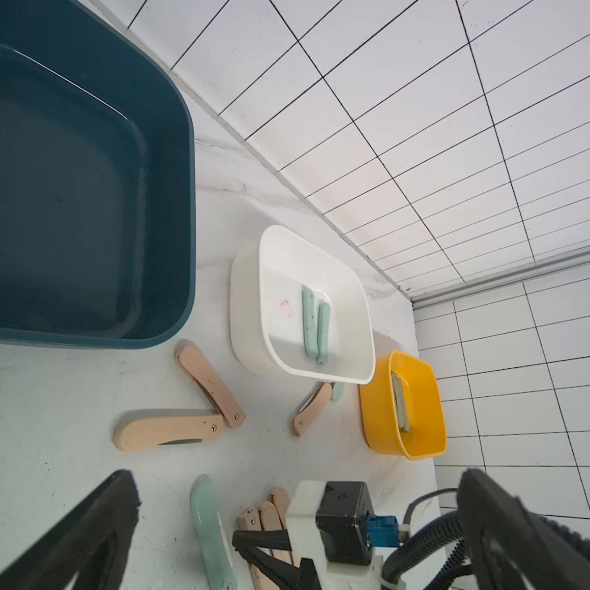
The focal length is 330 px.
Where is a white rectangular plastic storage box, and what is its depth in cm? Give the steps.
Pixel: (271, 271)
Endpoints: (298, 374), (309, 242)
Size in the image = √((309 - 298)² + (374 - 242)²) = 132 px
Actual size ≈ 17.0 cm
Depth = focal length × actual size / size in the image = 330 × 17.0 / 132 = 42.5 cm
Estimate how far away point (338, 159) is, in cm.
55.1
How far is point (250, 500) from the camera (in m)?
0.337
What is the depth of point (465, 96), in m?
0.461
